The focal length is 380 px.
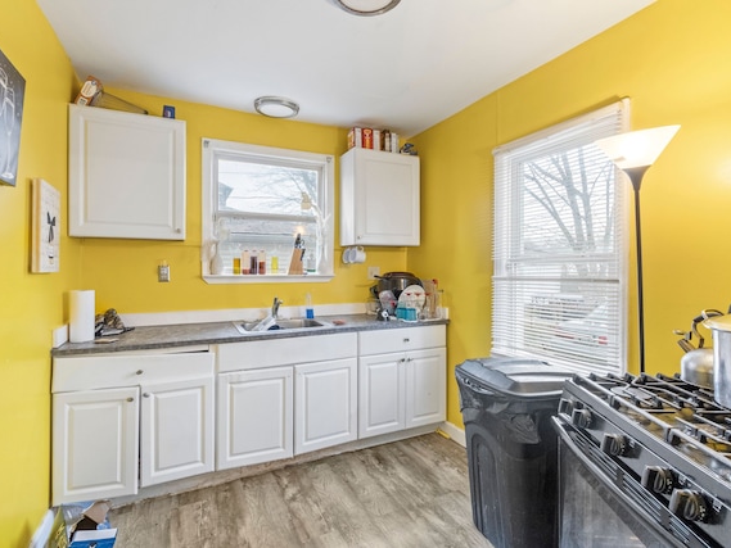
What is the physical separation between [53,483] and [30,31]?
2.07 meters

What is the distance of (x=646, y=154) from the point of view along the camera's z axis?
4.69 ft

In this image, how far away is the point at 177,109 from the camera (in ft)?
8.74

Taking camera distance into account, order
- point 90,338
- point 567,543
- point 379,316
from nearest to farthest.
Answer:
point 567,543, point 90,338, point 379,316

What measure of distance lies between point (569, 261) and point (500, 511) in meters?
1.27

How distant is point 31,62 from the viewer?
160 cm

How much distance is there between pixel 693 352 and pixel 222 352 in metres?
2.13

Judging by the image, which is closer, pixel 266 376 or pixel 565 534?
pixel 565 534

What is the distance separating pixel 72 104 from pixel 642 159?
288 centimetres

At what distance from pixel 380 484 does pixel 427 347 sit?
1.00 m

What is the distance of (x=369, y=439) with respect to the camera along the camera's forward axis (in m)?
2.76

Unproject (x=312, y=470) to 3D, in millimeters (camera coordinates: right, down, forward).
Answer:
(-341, 1268, 2465)

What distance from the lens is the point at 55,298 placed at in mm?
1927

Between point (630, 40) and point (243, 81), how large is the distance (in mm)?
2081

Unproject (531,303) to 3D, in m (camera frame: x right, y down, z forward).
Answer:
(0.99, 0.18, 2.31)

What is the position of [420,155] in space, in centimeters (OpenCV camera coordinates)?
(47, -102, 331)

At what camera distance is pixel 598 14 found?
1779mm

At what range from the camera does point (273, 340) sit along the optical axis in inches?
93.5

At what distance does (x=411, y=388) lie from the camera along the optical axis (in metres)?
2.84

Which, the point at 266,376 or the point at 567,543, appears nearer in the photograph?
the point at 567,543

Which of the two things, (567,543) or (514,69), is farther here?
(514,69)

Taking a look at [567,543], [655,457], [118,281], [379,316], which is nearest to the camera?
[655,457]

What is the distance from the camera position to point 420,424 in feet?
9.41
